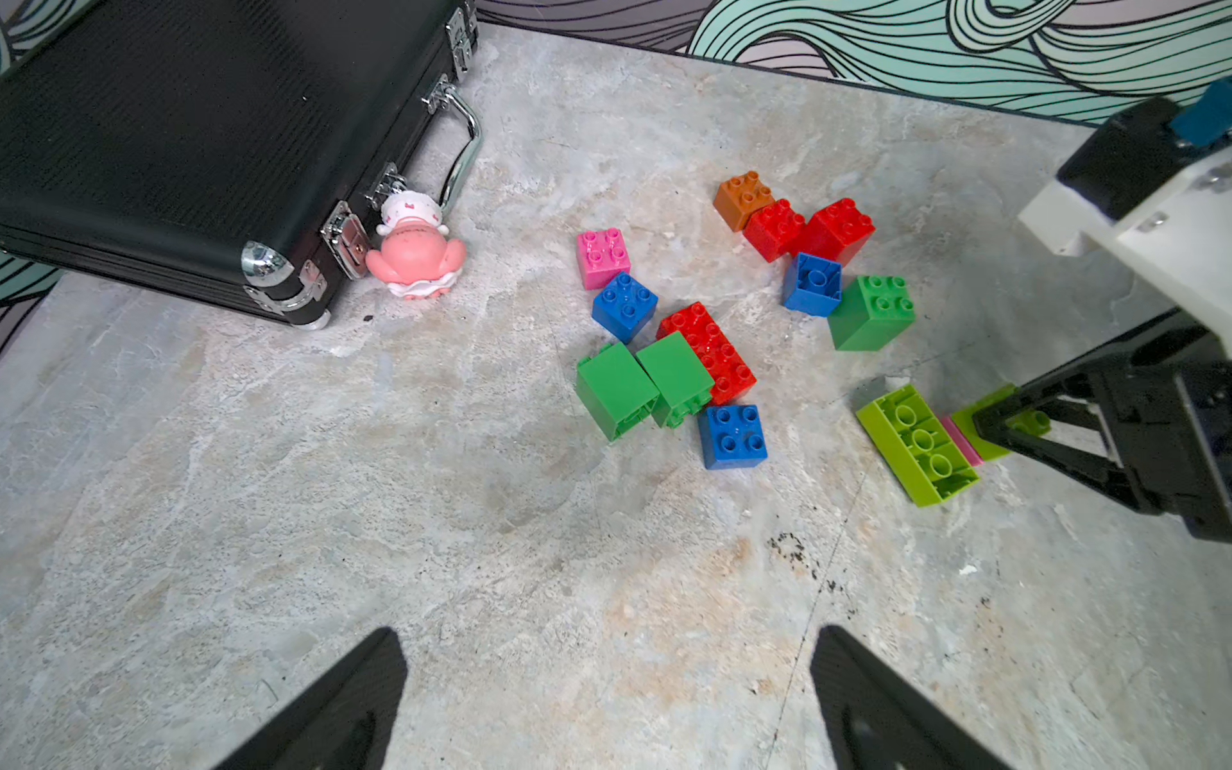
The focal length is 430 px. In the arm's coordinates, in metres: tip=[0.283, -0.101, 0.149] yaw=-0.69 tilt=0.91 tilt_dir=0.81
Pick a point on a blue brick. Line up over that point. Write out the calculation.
Blue brick: pixel (733, 442)
Going straight down, the gripper lands at: (582, 620)
Offset right in the picture ≈ 0.084 m
Offset up in the picture ≈ 0.086 m
Picture right, in the arm's axes = (cos(yaw), sin(yaw)) = (cos(-0.69), sin(-0.69)) = (0.771, -0.637)
Picture up, in the arm's axes = (-sin(yaw), cos(yaw)) = (0.637, 0.771)
Move = offset right * picture right + offset up * picture up = 0.084 * (0.771, -0.637) + 0.086 * (0.637, 0.771) = (0.120, 0.013) m
Goal = tip + move = (0.283, -0.101) + (0.120, 0.013) = (0.403, -0.088) m
Distance to move = sqrt(0.120^2 + 0.013^2) = 0.121 m
Lined up to begin with (within 0.02 m)? 0.121 >= 0.02, so no
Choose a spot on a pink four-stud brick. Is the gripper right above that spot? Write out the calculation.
Pink four-stud brick: pixel (600, 247)
Going straight down, the gripper lands at: (582, 620)
Offset right in the picture ≈ 0.007 m
Offset up in the picture ≈ 0.217 m
Picture right, in the arm's axes = (cos(yaw), sin(yaw)) = (cos(-0.69), sin(-0.69)) = (0.771, -0.637)
Picture up, in the arm's axes = (-sin(yaw), cos(yaw)) = (0.637, 0.771)
Move = offset right * picture right + offset up * picture up = 0.007 * (0.771, -0.637) + 0.217 * (0.637, 0.771) = (0.144, 0.163) m
Goal = tip + move = (0.283, -0.101) + (0.144, 0.163) = (0.427, 0.062) m
Distance to move = sqrt(0.144^2 + 0.163^2) = 0.217 m
Lined up (within 0.02 m)? 0.217 >= 0.02, so no
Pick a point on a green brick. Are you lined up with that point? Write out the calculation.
Green brick: pixel (930, 466)
Going straight down, the gripper lands at: (582, 620)
Offset right in the picture ≈ 0.203 m
Offset up in the picture ≈ 0.077 m
Picture right, in the arm's axes = (cos(yaw), sin(yaw)) = (cos(-0.69), sin(-0.69)) = (0.771, -0.637)
Picture up, in the arm's axes = (-sin(yaw), cos(yaw)) = (0.637, 0.771)
Move = offset right * picture right + offset up * picture up = 0.203 * (0.771, -0.637) + 0.077 * (0.637, 0.771) = (0.206, -0.070) m
Goal = tip + move = (0.283, -0.101) + (0.206, -0.070) = (0.489, -0.171) m
Distance to move = sqrt(0.206^2 + (-0.070)^2) = 0.218 m
Lined up (within 0.02 m)? 0.218 >= 0.02, so no
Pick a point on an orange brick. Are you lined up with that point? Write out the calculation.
Orange brick: pixel (742, 199)
Going straight down, the gripper lands at: (582, 620)
Offset right in the picture ≈ 0.112 m
Offset up in the picture ≈ 0.266 m
Picture right, in the arm's axes = (cos(yaw), sin(yaw)) = (cos(-0.69), sin(-0.69)) = (0.771, -0.637)
Picture up, in the arm's axes = (-sin(yaw), cos(yaw)) = (0.637, 0.771)
Move = offset right * picture right + offset up * picture up = 0.112 * (0.771, -0.637) + 0.266 * (0.637, 0.771) = (0.256, 0.134) m
Goal = tip + move = (0.283, -0.101) + (0.256, 0.134) = (0.539, 0.033) m
Distance to move = sqrt(0.256^2 + 0.134^2) = 0.289 m
Lined up (within 0.02 m)? 0.289 >= 0.02, so no
